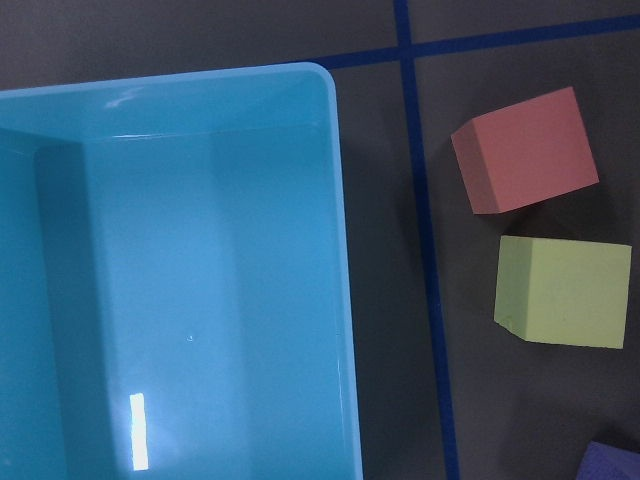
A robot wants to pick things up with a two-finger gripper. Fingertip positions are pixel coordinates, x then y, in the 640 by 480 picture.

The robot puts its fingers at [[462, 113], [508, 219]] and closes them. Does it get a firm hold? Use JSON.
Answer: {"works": true}

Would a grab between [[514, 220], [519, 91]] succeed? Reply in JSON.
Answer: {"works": true}

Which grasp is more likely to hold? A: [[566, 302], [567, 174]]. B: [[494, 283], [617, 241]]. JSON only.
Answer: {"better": "B", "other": "finger_hits_object"}

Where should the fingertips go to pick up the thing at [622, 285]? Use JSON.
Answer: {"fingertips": [[556, 348], [559, 223]]}

